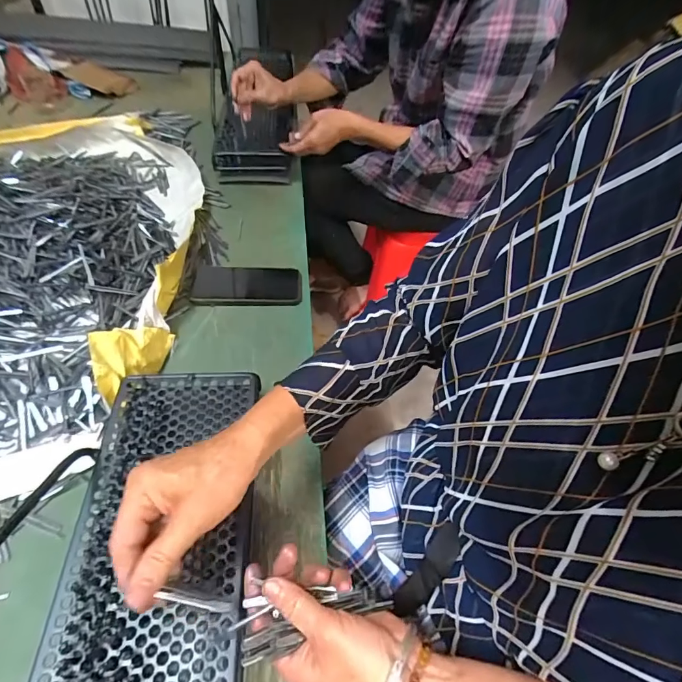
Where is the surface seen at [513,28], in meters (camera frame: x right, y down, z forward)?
(0.261, -0.474, 0.616)

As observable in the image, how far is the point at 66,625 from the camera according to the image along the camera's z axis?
0.303 m

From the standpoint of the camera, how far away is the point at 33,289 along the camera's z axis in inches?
22.53

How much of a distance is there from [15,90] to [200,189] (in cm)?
65.9

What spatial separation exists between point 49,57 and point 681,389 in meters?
1.494

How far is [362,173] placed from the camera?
0.952 metres

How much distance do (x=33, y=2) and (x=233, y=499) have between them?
234.5cm

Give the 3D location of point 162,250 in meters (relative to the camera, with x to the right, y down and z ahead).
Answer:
(-0.290, -0.147, 0.658)

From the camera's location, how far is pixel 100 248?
0.620 m

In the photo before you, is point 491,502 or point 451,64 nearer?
point 491,502

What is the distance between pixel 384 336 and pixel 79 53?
55.09 inches

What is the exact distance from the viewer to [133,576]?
25.8 centimetres

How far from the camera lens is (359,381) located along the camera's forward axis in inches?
14.55

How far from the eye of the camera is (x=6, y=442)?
0.457 m

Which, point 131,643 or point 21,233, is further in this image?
point 21,233

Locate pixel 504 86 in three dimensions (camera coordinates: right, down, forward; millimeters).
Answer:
(267, -416, 663)

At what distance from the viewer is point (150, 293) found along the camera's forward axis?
0.534 m

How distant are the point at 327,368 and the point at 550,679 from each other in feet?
0.857

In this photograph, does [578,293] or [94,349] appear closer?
[578,293]

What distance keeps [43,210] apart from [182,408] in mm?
449

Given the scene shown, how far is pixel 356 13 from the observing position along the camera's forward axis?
840mm

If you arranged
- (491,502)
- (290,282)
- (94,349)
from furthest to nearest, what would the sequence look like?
(290,282), (94,349), (491,502)

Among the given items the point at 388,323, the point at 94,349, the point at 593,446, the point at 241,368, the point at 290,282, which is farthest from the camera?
the point at 290,282
